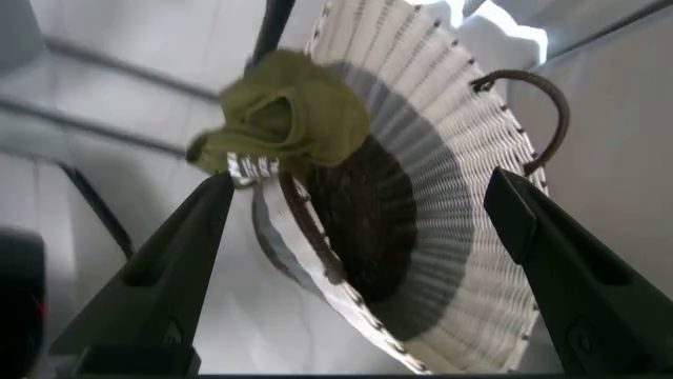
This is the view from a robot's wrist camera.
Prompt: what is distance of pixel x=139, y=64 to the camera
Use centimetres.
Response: It's about 72.2 cm away.

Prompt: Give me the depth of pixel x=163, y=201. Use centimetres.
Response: Depth: 70.0 cm.

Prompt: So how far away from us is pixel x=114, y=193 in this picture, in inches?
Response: Close to 26.4 in.

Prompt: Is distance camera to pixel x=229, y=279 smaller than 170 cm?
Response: yes

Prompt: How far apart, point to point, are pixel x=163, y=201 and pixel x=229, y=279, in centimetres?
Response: ~21.1 cm

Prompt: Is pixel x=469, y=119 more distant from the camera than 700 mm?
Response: no

